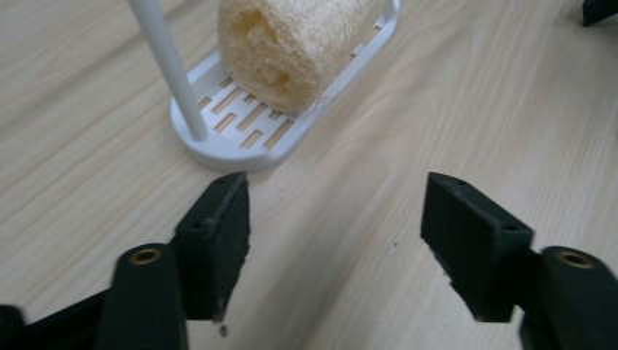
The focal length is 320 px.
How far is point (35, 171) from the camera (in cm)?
15.3
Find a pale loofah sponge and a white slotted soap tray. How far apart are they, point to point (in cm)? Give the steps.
Pale loofah sponge: at (289, 40), depth ≈ 13.2 cm
White slotted soap tray: at (254, 136), depth ≈ 16.7 cm
Difference across the image ≈ 4.1 cm
Depth difference = 16.7 - 13.2 = 3.5 cm
Distance = √(difference across the image² + depth difference²) = √(4.1² + 3.5²) = 5.4 cm
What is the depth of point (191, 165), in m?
0.158
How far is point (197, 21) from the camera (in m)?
0.207
